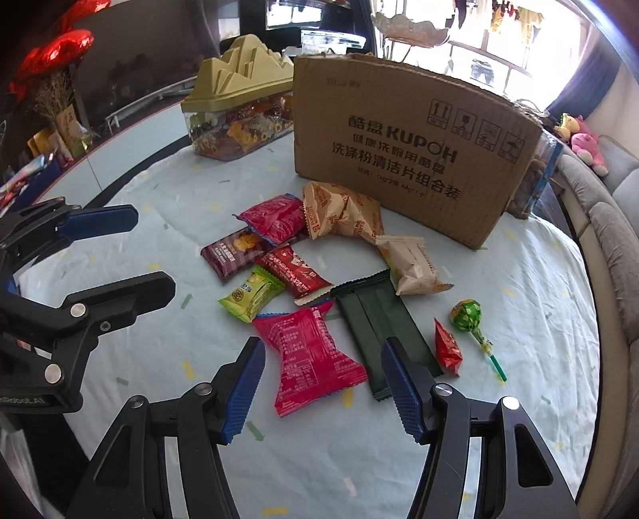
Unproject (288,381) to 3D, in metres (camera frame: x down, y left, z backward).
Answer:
(0.058, 0.019, -0.124)

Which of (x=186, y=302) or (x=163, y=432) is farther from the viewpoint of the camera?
(x=186, y=302)

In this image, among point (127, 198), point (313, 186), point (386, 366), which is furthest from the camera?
point (127, 198)

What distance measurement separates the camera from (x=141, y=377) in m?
0.134

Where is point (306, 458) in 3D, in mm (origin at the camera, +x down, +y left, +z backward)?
(109, 10, -116)

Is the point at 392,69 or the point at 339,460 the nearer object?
the point at 339,460

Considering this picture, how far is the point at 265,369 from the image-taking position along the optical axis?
15.0 centimetres

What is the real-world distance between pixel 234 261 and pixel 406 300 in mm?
141

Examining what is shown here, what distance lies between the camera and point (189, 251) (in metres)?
0.208

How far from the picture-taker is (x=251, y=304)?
166 millimetres

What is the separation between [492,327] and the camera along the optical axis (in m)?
0.171

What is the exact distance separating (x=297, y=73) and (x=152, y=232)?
224mm

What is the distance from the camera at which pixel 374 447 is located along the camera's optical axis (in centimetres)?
12.1

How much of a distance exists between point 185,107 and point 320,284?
338 mm

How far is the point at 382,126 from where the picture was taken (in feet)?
0.600

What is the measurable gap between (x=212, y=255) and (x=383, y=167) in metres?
0.176

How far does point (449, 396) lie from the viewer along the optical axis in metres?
0.069

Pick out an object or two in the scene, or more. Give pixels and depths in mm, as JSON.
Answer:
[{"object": "rough cardboard box", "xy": [403, 147], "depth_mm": 188}]
